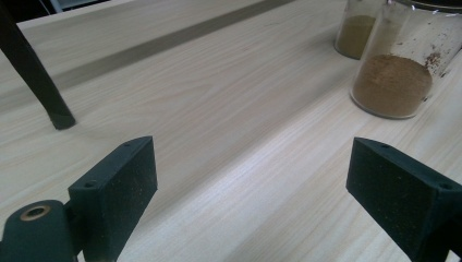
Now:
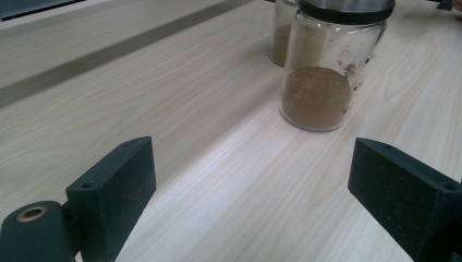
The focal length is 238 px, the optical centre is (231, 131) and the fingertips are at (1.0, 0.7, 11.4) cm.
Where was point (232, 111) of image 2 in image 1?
[302, 94]
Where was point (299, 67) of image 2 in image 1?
[375, 55]
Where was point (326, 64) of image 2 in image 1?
[404, 53]
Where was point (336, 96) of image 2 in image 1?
[416, 84]
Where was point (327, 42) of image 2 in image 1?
[410, 29]
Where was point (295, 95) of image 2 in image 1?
[373, 80]
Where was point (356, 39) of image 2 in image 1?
[445, 26]
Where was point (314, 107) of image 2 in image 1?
[393, 93]
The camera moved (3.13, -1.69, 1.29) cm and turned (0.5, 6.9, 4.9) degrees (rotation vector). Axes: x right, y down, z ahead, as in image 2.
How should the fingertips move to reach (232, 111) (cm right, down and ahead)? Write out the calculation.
In image 1: (302, 94)
Lens distortion: small
With the camera's turn undone = (302, 94) rotated by (-0.5, -6.9, -4.9) degrees = (268, 93)
Disparity in x = 268 − 232 = 36 px
Pixels from centre = 268 − 231 = 37 px
Depth = (focal length × move right − pixels from centre × move ahead) / disparity = (238 × 3.13 − 37 × 1.29) / 36 = (744.94 − 47.73) / 36 = 697.21 / 36 = 19.4 cm
Right of the camera = (x − centre x) × depth / focal length = (232 − 231) × 19.4 / 238 = 0.1 cm
Down from the camera = (y − centre y) × depth / focal length = (111 − 131) × 19.4 / 238 = -1.6 cm
Offset = (right, down, depth) − fingertips = (0.1, -1.6, 19.4) − (1.0, 0.7, 11.4) = (-0.9, -2.3, 8.0) cm
Is that point where the fingertips would close? no
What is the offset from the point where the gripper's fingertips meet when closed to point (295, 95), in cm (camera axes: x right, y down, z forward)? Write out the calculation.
In image 1: (373, 80)
Lens distortion: small
With the camera's turn undone = (373, 80) rotated by (-0.5, -6.9, -4.9) degrees = (332, 75)
Disparity in x = 332 − 295 = 37 px
Pixels from centre = 332 − 231 = 101 px
Depth = (focal length × move right − pixels from centre × move ahead) / disparity = (238 × 3.13 − 101 × 1.29) / 37 = (744.94 − 130.29) / 37 = 614.65 / 37 = 16.6 cm
Right of the camera = (x − centre x) × depth / focal length = (295 − 231) × 16.6 / 238 = 4.5 cm
Down from the camera = (y − centre y) × depth / focal length = (95 − 131) × 16.6 / 238 = -2.5 cm
Offset = (right, down, depth) − fingertips = (4.5, -2.5, 16.6) − (1.0, 0.7, 11.4) = (3.5, -3.2, 5.2) cm
Is that point where the fingertips would close? no
